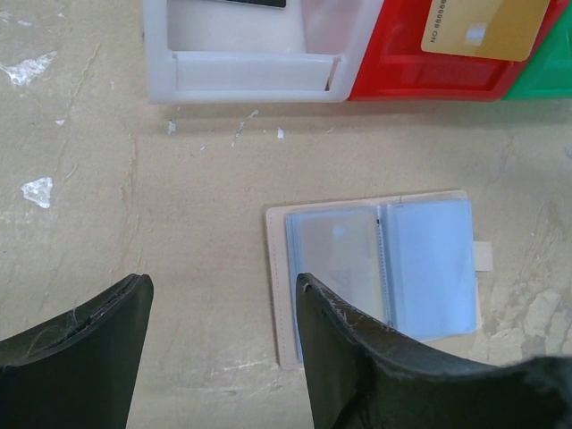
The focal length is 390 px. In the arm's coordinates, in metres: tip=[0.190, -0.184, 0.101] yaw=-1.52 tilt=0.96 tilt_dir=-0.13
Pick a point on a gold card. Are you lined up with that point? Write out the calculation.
Gold card: at (484, 29)
Going straight down, the gripper lands at: (190, 273)
Gap right in the picture ≈ 0.150 m
Gap up in the picture ≈ 0.137 m
Picture right, in the arm's axes = (cos(yaw), sin(yaw)) = (cos(-1.52), sin(-1.52)) = (0.051, -0.999)
Picture up, in the arm's axes = (-sin(yaw), cos(yaw)) = (0.999, 0.051)
Move = gap right × picture right + gap up × picture up = 0.150 × (0.051, -0.999) + 0.137 × (0.999, 0.051) = (0.145, -0.143) m
Target = tip + move = (0.190, -0.184) + (0.145, -0.143) = (0.335, -0.327) m
Length of the move = √(0.145² + (-0.143)²) = 0.204 m
Lined up (within 0.02 m)? 0.204 ≥ 0.02, so no
